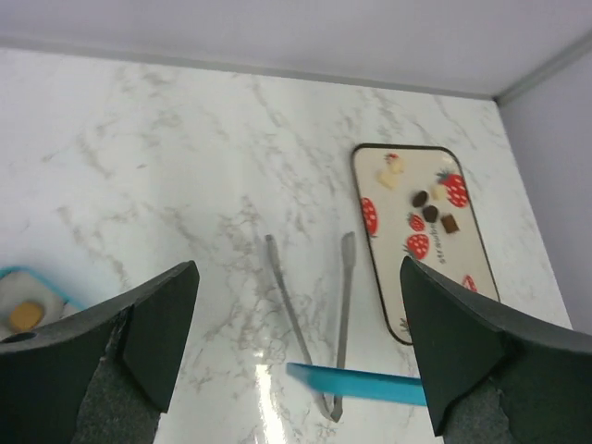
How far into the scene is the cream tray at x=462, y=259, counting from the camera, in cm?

68.7 cm from the camera.

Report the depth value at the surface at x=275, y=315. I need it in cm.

Estimated at 51.7 cm.

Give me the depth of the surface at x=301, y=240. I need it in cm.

56.7 cm.

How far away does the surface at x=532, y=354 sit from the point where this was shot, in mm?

I'd estimate 65 mm.

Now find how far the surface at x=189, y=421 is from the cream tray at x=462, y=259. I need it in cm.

About 53.7 cm.

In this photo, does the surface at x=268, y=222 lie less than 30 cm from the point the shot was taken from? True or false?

false

